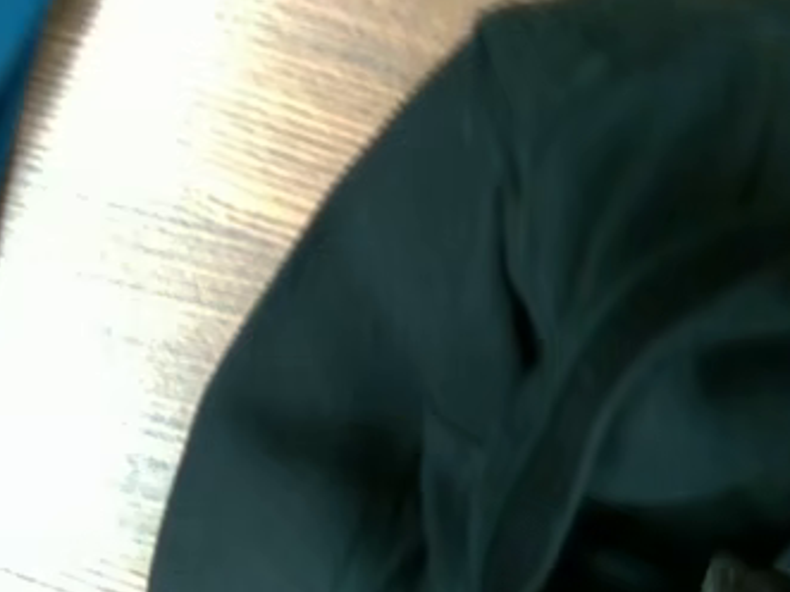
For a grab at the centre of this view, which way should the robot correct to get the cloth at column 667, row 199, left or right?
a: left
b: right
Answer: b
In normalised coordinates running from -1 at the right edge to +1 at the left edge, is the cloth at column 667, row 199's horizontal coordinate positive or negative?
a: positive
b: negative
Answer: b
